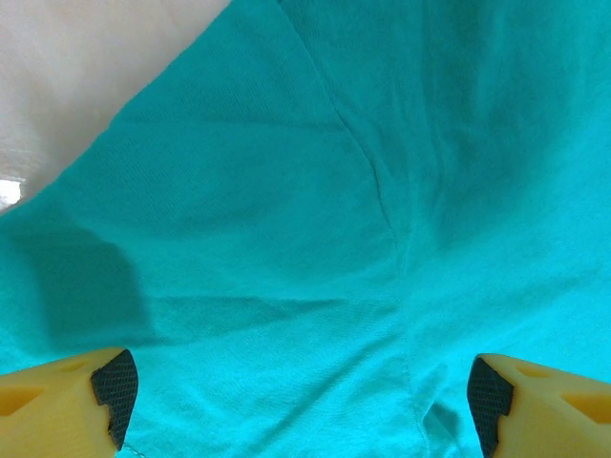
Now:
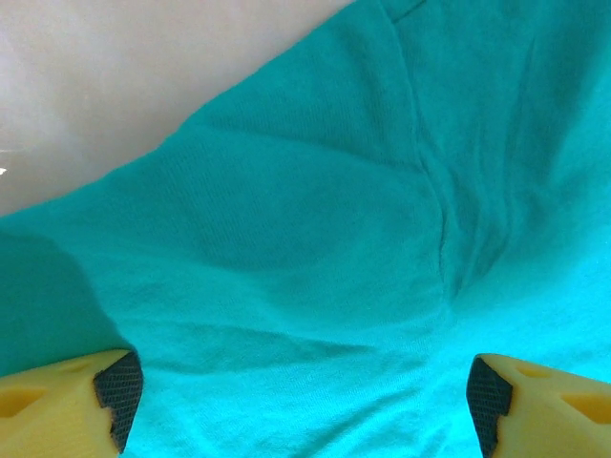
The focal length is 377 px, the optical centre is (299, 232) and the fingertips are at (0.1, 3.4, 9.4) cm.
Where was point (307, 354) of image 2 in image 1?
[282, 312]
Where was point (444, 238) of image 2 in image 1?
[379, 186]
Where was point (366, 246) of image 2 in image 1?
[304, 205]
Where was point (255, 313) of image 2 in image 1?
[224, 281]
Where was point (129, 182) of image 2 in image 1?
[76, 179]
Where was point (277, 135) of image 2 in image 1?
[197, 117]
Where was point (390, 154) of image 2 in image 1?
[309, 118]
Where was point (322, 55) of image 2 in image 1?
[220, 43]
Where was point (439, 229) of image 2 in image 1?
[372, 178]
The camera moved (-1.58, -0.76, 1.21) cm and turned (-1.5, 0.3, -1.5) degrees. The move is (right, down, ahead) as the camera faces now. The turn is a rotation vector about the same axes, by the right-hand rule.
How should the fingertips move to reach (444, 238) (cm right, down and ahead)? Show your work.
Match in image 1: (379, 186)
Lens distortion: small
Corrected for the turn = (379, 186) rotated by (1.5, -0.3, 1.5) degrees = (379, 178)
Parallax in x = 379 - 444 = -65 px
Pixels from centre = 379 - 299 = 80 px
Depth = (focal length * move right - pixels from centre * move ahead) / parallax = (377 * (-1.58) - 80 * 1.21) / (-65) = (-595.66 - 96.8) / (-65) = -692.46 / (-65) = 10.7 cm
Right of the camera = (x - centre x) * depth / focal length = (444 - 299) * 10.7 / 377 = 4.1 cm
Down from the camera = (y - centre y) * depth / focal length = (238 - 232) * 10.7 / 377 = 0.2 cm
From the fingertips = (right, down, depth) - fingertips = (4.1, 0.2, 10.7) - (0.1, 3.4, 9.4) = (4.0, -3.2, 1.3) cm
Would closing now pinch that exact spot? no
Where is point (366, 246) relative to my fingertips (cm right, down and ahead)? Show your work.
Match in image 1: (304, 205)
Lens distortion: small
Corrected for the turn = (304, 205) rotated by (1.5, -0.3, 1.5) degrees = (303, 195)
Parallax in x = 303 - 366 = -63 px
Pixels from centre = 303 - 299 = 4 px
Depth = (focal length * move right - pixels from centre * move ahead) / parallax = (377 * (-1.58) - 4 * 1.21) / (-63) = (-595.66 - 4.84) / (-63) = -600.5 / (-63) = 9.5 cm
Right of the camera = (x - centre x) * depth / focal length = (366 - 299) * 9.5 / 377 = 1.7 cm
Down from the camera = (y - centre y) * depth / focal length = (246 - 232) * 9.5 / 377 = 0.4 cm
From the fingertips = (right, down, depth) - fingertips = (1.7, 0.4, 9.5) - (0.1, 3.4, 9.4) = (1.6, -3.0, 0.1) cm
Would closing now pinch that exact spot? no
